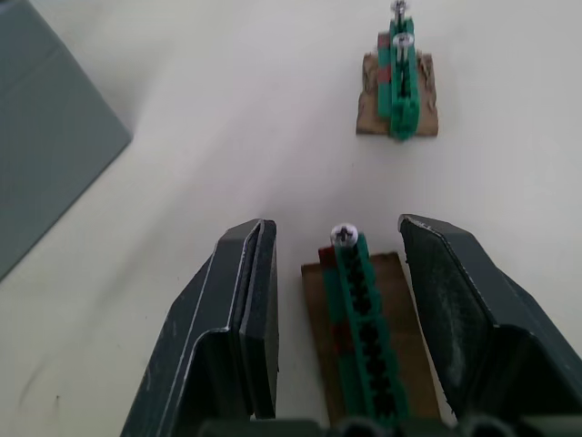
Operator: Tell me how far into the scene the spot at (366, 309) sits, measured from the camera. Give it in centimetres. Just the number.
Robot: 8.3
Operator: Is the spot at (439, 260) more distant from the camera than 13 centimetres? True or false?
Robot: False.
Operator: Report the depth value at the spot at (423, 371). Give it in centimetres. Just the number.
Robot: 8.4
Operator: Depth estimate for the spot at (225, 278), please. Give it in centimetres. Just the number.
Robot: 6.7
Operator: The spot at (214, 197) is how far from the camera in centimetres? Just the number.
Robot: 12.0
